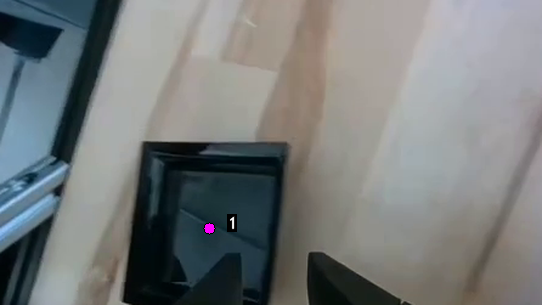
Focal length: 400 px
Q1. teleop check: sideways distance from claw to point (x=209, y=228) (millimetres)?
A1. Left by 24 mm

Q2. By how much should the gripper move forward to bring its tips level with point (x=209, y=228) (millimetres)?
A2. Around 37 mm

